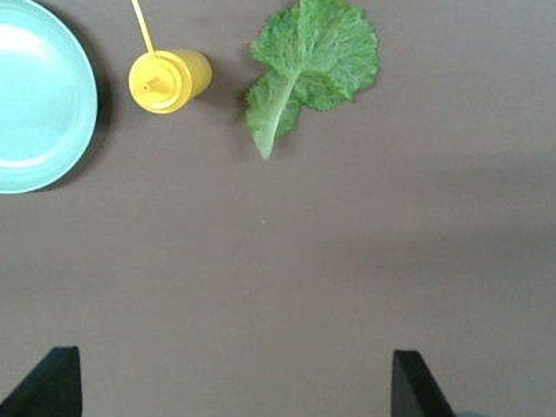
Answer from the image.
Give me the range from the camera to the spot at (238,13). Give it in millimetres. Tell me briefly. Approximately 509 millimeters.
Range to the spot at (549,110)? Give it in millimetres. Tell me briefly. About 537 millimeters from the camera.
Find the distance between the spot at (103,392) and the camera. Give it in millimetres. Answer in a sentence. I'd estimate 635 millimeters.
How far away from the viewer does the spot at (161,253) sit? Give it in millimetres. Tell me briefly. Somewhere near 583 millimeters.
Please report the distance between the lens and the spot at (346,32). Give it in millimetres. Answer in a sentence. That's 505 millimeters.
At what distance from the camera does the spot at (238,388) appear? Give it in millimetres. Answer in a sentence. The camera is 633 millimeters from the spot at (238,388).
